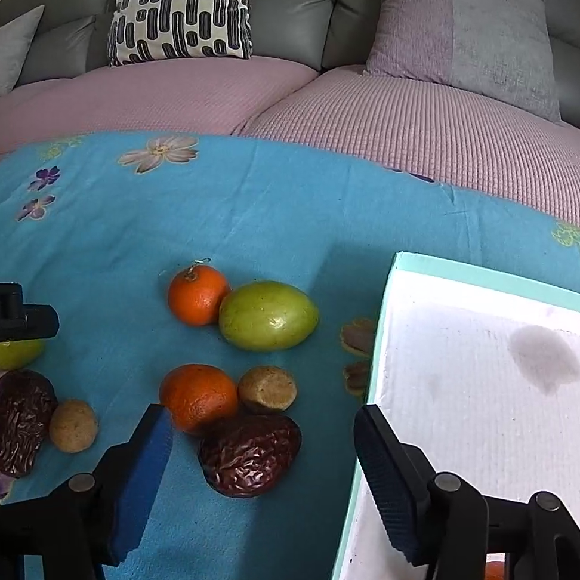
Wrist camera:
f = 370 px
Tell me how long the green mango seen at (x=263, y=314) is, end to end. Tell me briefly.
Around 5.1 cm long.
Which lies at a shorter distance from the camera: the dark wrinkled fruit seen at (x=247, y=452) or the tray seen at (x=525, y=387)? Tell me briefly.
I'd say the dark wrinkled fruit.
How much is the width of the green mango seen at (x=263, y=314)? Tell me briefly.
3.5 cm
How far does the green mango seen at (x=263, y=314) lie from the point of view of this shot? Tell me briefly.
Roughly 17.5 cm.
